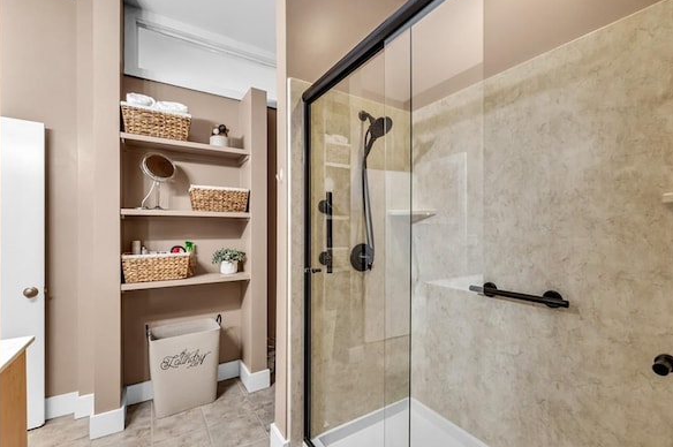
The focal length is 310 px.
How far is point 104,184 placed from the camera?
76.5 inches

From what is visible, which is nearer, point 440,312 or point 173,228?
point 440,312

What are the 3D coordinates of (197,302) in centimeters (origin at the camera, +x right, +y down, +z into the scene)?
(-110, 63, 250)

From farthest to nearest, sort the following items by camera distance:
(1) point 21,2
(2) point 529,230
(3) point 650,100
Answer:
1. (1) point 21,2
2. (2) point 529,230
3. (3) point 650,100

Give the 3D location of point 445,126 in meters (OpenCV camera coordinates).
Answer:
(0.65, -0.58, 1.84)

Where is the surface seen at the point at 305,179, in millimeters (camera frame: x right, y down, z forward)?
(-163, -240, 1702)

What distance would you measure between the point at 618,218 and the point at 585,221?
0.35 feet

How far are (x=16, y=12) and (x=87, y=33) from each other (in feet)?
1.24

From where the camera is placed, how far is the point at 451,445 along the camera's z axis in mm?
1692

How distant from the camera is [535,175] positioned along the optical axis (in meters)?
1.39

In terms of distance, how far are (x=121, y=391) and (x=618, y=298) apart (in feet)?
8.96

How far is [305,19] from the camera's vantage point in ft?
5.72

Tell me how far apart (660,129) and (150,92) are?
9.43 ft

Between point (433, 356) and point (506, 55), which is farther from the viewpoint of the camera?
point (433, 356)

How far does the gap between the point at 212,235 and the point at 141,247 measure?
1.65 feet

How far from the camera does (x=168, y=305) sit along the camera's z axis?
240 centimetres

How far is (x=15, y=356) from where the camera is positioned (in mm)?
1054

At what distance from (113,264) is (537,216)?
7.83ft

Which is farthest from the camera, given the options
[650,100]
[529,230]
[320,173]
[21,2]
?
[21,2]

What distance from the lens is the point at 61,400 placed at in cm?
209

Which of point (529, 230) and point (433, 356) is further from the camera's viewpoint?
point (433, 356)

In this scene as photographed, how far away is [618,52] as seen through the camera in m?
1.11

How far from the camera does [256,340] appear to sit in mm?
2444
